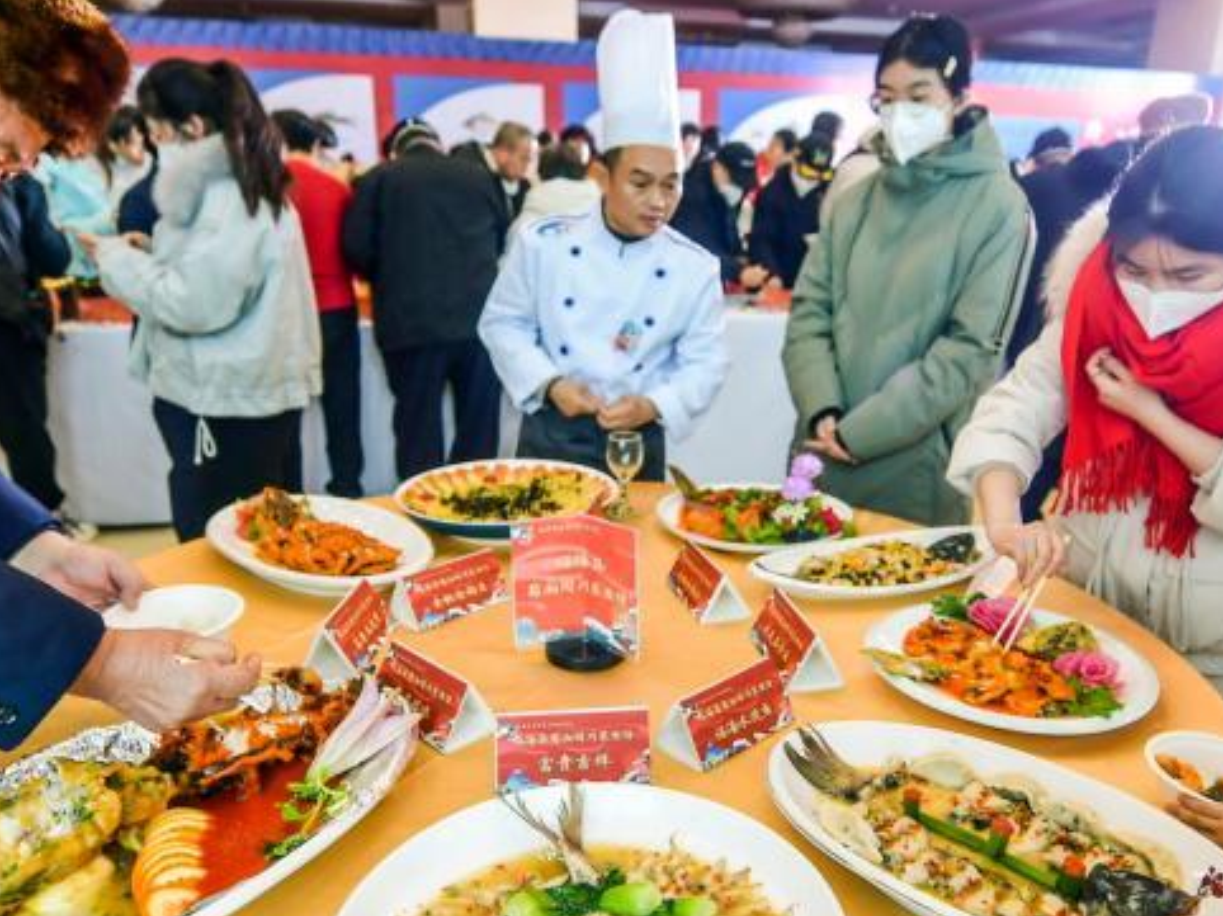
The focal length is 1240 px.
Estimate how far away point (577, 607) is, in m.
1.296
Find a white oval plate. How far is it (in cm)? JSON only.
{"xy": [511, 841], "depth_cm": 102.5}
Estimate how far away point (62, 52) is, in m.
0.998
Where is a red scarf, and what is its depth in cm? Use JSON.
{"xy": [1181, 374], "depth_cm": 137.7}
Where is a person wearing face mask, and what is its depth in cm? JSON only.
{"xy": [1193, 404], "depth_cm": 140.0}
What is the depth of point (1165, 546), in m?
1.482
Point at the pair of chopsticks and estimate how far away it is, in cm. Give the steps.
Location: (1031, 592)
Endpoints: (1006, 650), (1059, 488)
Span in the image = √((1059 − 1006)² + (650 − 488)²) = 170 px
Physical span ≈ 18.9 cm
Distance from the camera = focal length × physical span ÷ span in the image = 1240 × 18.9 ÷ 170 = 137.9 cm
